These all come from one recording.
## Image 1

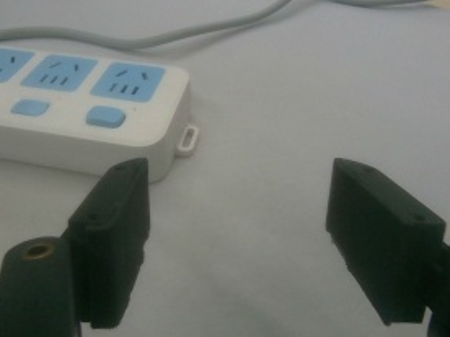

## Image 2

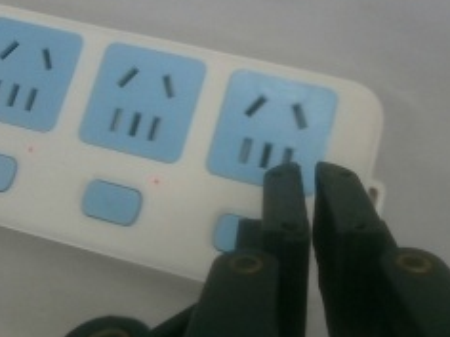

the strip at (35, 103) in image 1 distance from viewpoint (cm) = 18.0
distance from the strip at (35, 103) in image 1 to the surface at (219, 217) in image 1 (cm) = 11.3
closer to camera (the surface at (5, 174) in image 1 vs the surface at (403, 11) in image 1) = surface at (5, 174) in image 1
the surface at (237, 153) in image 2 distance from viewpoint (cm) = 12.6
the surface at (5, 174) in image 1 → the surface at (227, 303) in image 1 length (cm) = 13.4
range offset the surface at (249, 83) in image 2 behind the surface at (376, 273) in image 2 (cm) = 6.1
